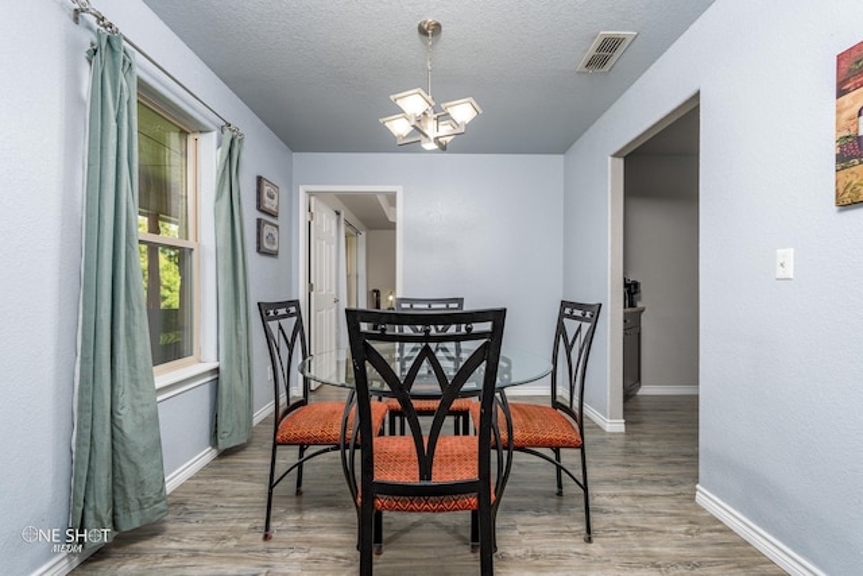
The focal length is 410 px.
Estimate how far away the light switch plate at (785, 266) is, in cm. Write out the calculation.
Opposite edges: (785, 248), (785, 280)
Actual size ~ 11.7 cm
Size in the image = 280 - 248 = 32 px
Distance = focal length * actual size / size in the image = 410 * 11.7 / 32 = 149.9 cm
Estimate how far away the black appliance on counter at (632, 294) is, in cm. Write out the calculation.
Opposite edges: (631, 278), (631, 308)
Actual size ~ 27.7 cm
Size in the image = 308 - 278 = 30 px
Distance = focal length * actual size / size in the image = 410 * 27.7 / 30 = 378.6 cm
